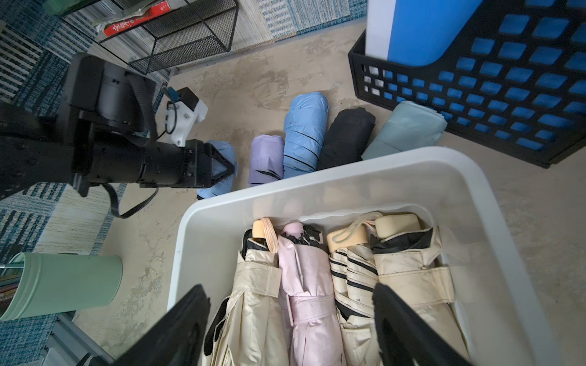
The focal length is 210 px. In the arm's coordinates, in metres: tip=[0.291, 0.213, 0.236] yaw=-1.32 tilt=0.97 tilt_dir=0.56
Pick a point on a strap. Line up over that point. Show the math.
Strap: at (424, 286)
Going straight down, the gripper lands at: (351, 291)
Gap right in the picture ≈ 0.074 m
Gap up in the picture ≈ 0.005 m
Picture right, in the arm's axes = (cos(yaw), sin(yaw)) = (cos(-1.32), sin(-1.32)) = (0.248, -0.969)
Picture up, in the arm's axes = (-sin(yaw), cos(yaw)) = (0.969, 0.248)
Move = gap right × picture right + gap up × picture up = 0.074 × (0.248, -0.969) + 0.005 × (0.969, 0.248) = (0.023, -0.070) m
Goal = tip + move = (0.291, 0.213) + (0.023, -0.070) = (0.314, 0.143) m
Distance to move = √(0.023² + (-0.070)²) = 0.074 m
Lined up to begin with (within 0.02 m)? 0.074 ≥ 0.02, so no
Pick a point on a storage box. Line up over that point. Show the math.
Storage box: at (430, 182)
Going straight down, the gripper lands at: (351, 291)
Gap right in the picture ≈ 0.091 m
Gap up in the picture ≈ 0.086 m
Picture right, in the arm's axes = (cos(yaw), sin(yaw)) = (cos(-1.32), sin(-1.32)) = (0.248, -0.969)
Picture up, in the arm's axes = (-sin(yaw), cos(yaw)) = (0.969, 0.248)
Move = gap right × picture right + gap up × picture up = 0.091 × (0.248, -0.969) + 0.086 × (0.969, 0.248) = (0.106, -0.067) m
Goal = tip + move = (0.291, 0.213) + (0.106, -0.067) = (0.397, 0.146) m
Distance to move = √(0.106² + (-0.067)²) = 0.125 m
Lined up to begin with (within 0.02 m)? 0.125 ≥ 0.02, so no
